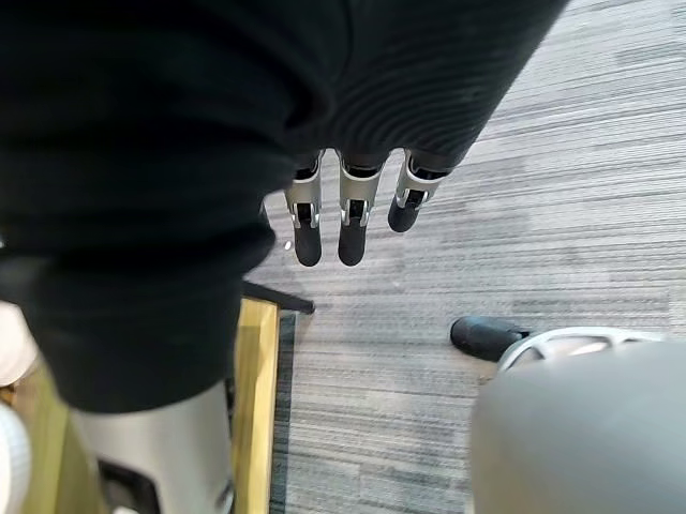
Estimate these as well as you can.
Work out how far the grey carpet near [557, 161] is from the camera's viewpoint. Approximately 51.9 cm.
